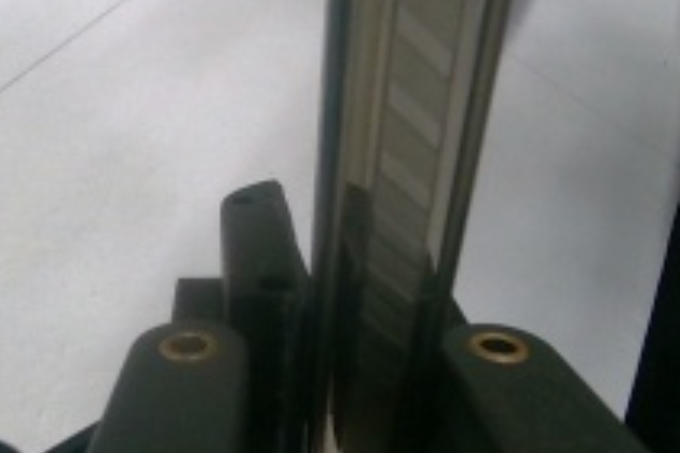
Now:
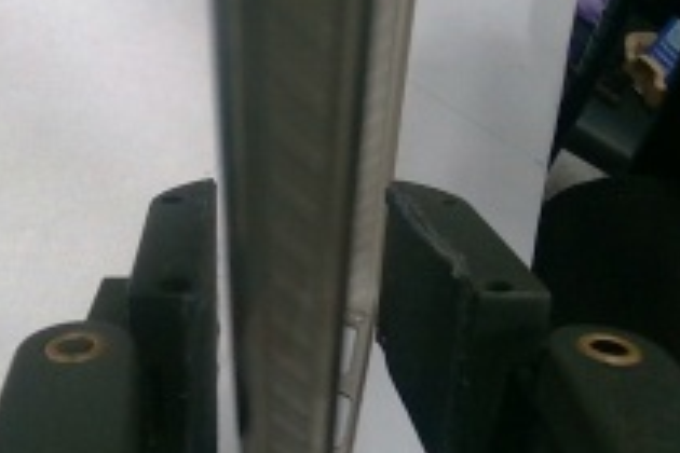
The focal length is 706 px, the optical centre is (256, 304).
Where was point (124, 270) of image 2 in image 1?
hidden
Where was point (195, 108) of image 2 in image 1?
hidden
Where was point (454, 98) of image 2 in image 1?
[590, 96]
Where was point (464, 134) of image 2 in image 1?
[598, 133]
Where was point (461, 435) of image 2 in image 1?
on the gripper
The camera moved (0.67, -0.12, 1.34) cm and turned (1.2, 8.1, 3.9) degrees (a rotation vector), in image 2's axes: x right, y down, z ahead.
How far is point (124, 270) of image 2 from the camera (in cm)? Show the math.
Match in image 1: hidden, so can't triangulate
Depth ≈ 18.4 cm
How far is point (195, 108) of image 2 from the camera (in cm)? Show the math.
Match in image 1: hidden, so can't triangulate
Depth ≈ 22.6 cm
